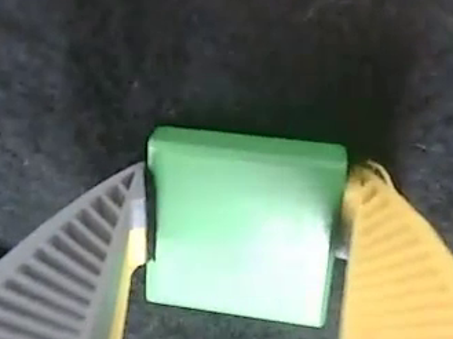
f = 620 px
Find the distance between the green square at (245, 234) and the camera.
approx. 5.1 in
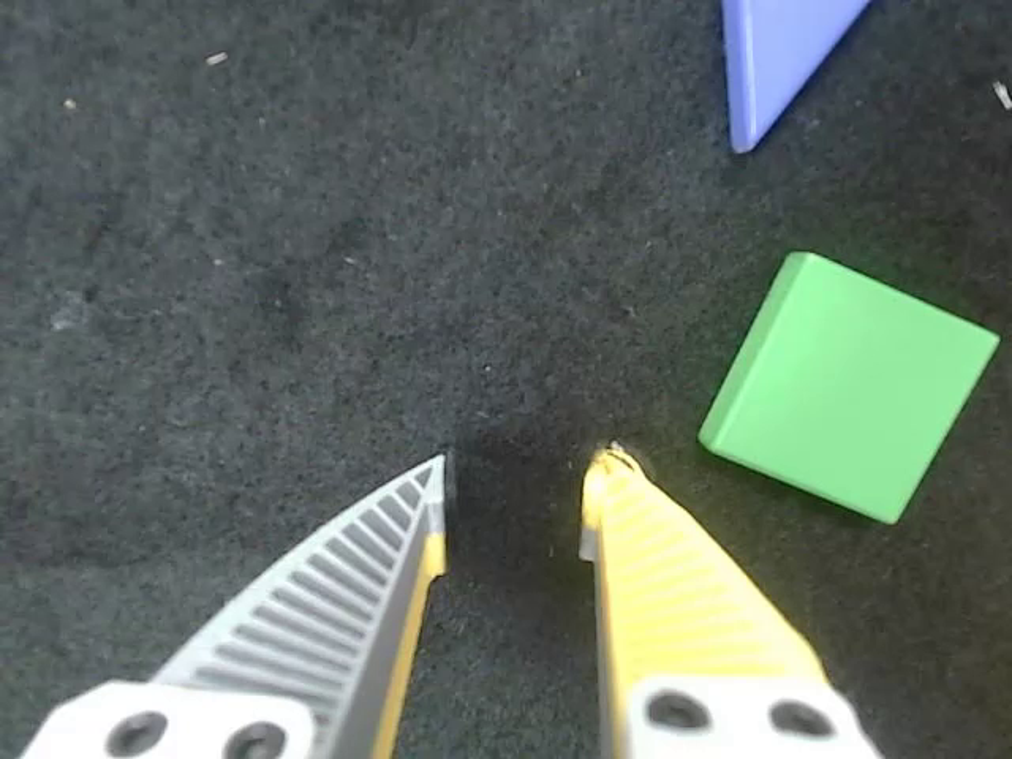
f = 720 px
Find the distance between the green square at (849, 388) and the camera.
approx. 5.0 in
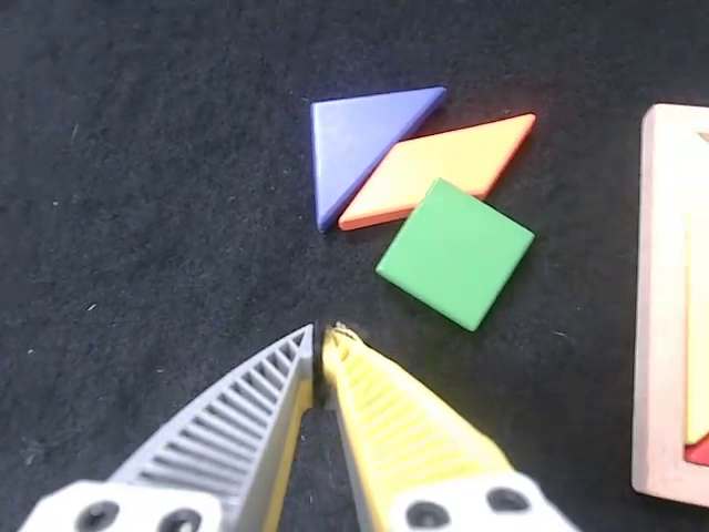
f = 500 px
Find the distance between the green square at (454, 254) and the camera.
approx. 6.0 in
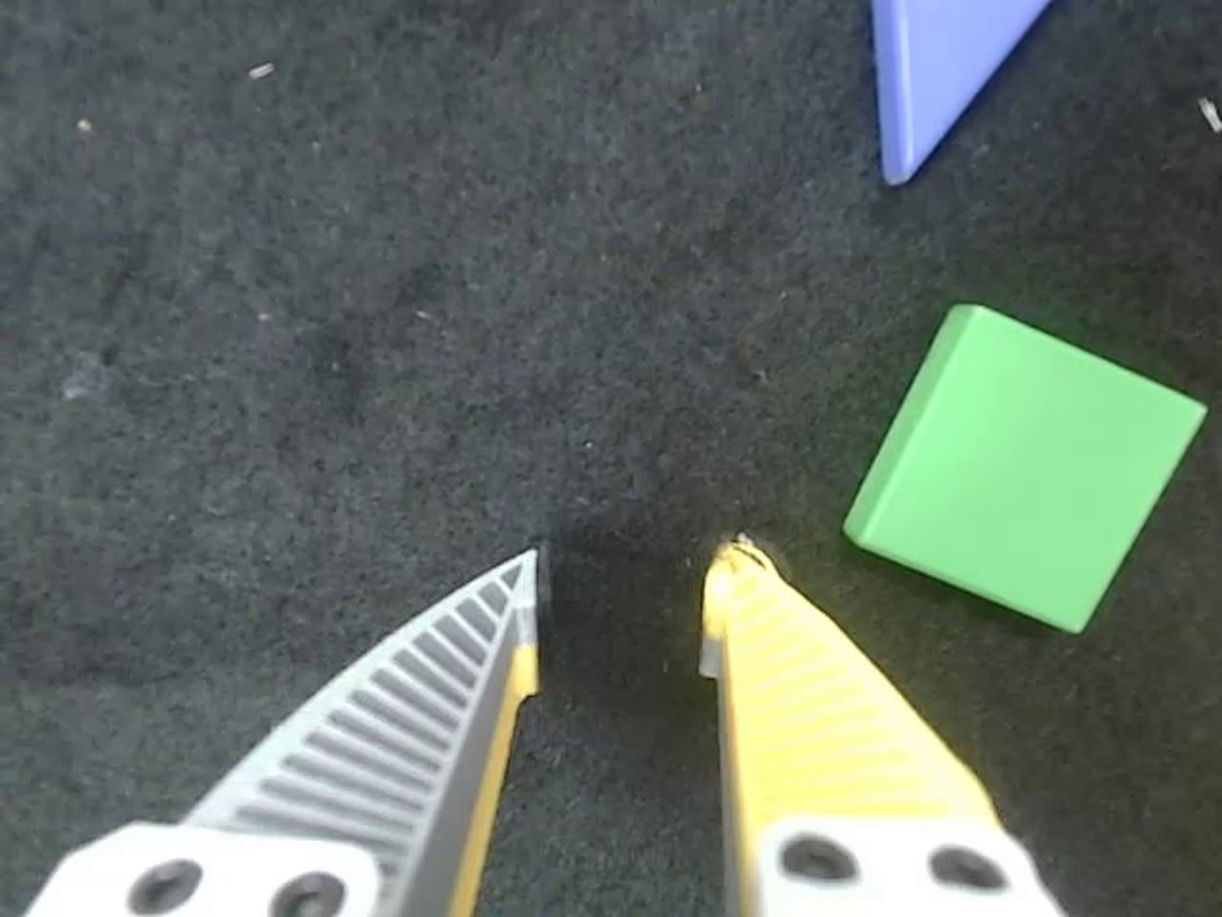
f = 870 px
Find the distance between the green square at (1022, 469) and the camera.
approx. 5.0 in
